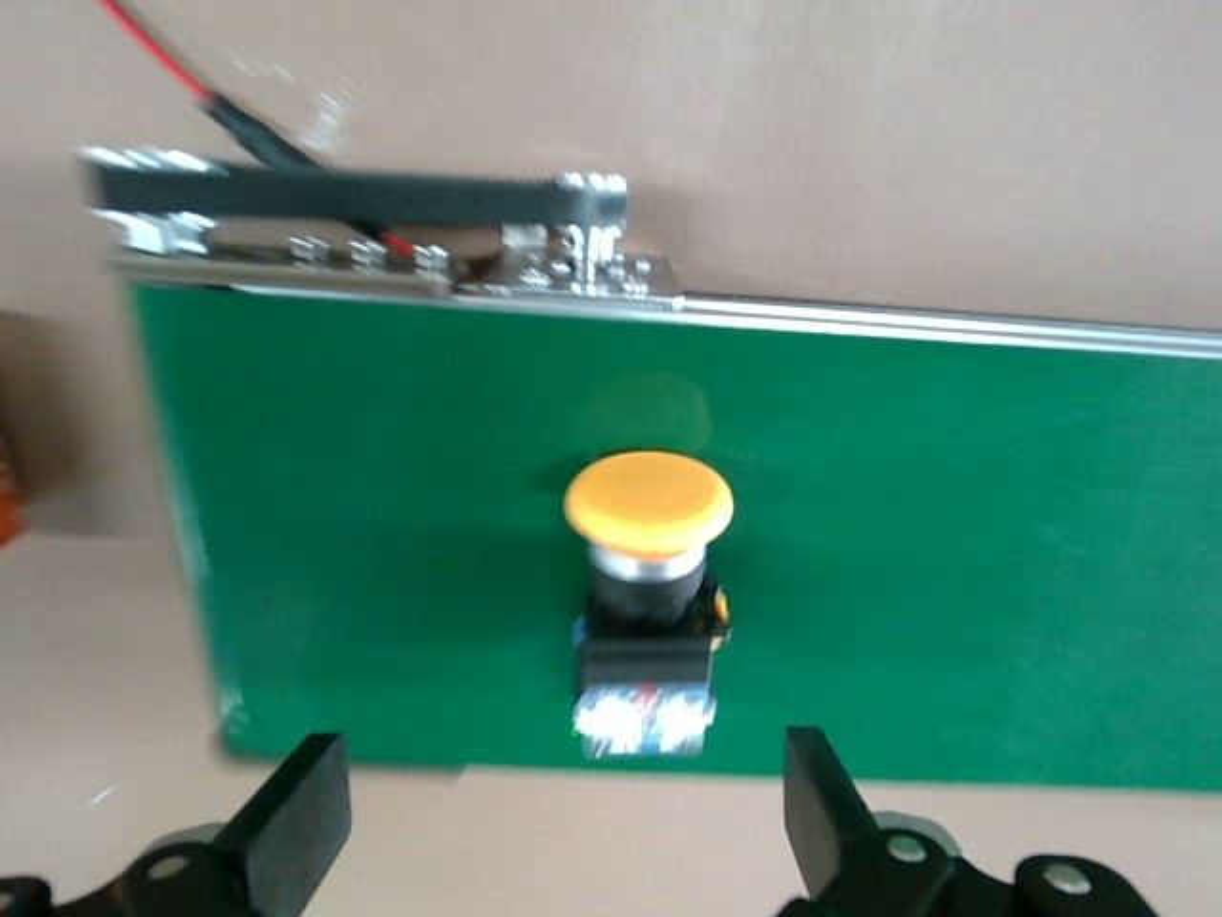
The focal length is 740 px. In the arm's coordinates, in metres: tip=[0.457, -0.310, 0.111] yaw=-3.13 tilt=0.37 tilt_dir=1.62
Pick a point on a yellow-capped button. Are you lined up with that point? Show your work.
Yellow-capped button: at (648, 583)
Spot straight below the gripper: (574, 656)
Error right in the image ≈ 0.018 m
Error up in the image ≈ 0.021 m
Image right, in the arm's axes = (cos(yaw), sin(yaw)) = (cos(-3.13), sin(-3.13)) = (-1.000, -0.012)
Image up, in the arm's axes = (-sin(yaw), cos(yaw)) = (0.012, -1.000)
Move = error right × image right + error up × image up = 0.018 × (-1.000, -0.012) + 0.021 × (0.012, -1.000) = (-0.018, -0.021) m
Target = tip + move = (0.457, -0.310) + (-0.018, -0.021) = (0.439, -0.331) m
Distance to move = √((-0.018)² + (-0.021)²) = 0.028 m
Lined up (within 0.02 m)? 0.028 ≥ 0.02, so no
